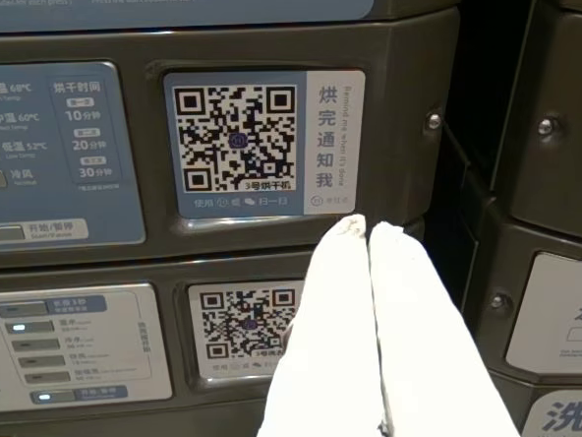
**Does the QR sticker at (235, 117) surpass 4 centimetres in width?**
yes

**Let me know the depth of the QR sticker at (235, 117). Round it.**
That's 33 centimetres.

